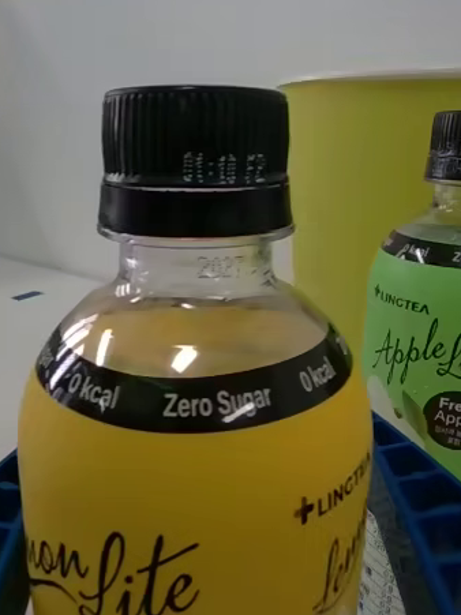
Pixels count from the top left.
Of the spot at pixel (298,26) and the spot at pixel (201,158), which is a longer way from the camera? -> spot at pixel (298,26)
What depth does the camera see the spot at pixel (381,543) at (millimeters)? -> 193
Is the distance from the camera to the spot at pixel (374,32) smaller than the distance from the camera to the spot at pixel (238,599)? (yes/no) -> no
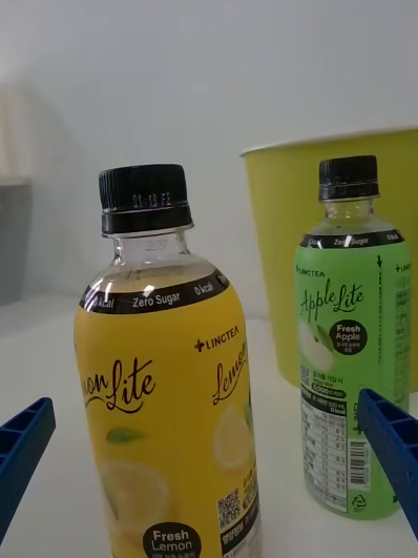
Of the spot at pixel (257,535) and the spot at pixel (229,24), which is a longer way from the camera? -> spot at pixel (229,24)
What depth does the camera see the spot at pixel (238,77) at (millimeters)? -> 545
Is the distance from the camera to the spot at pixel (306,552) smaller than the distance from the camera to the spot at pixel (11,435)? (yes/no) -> no
